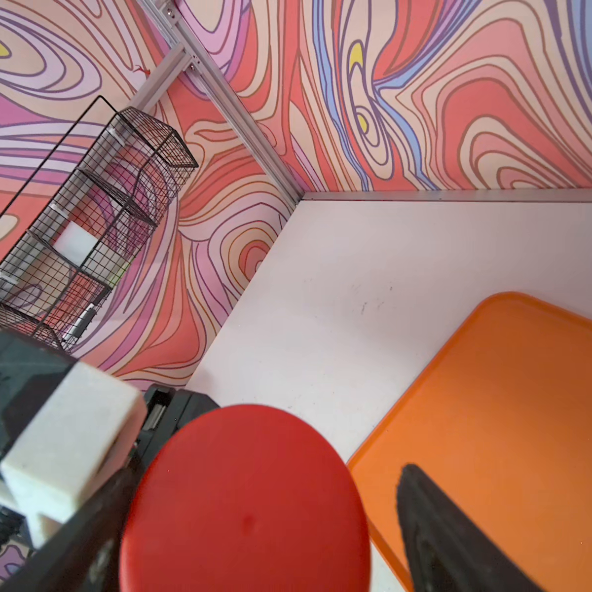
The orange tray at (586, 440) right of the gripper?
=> yes
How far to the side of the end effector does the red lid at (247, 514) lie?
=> That's 0.6 cm left.
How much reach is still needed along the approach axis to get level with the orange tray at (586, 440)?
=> Still 15.6 cm.
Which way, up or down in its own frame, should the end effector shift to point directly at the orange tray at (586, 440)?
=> You'd move down.
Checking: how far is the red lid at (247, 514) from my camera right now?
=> Approximately 7.9 cm.
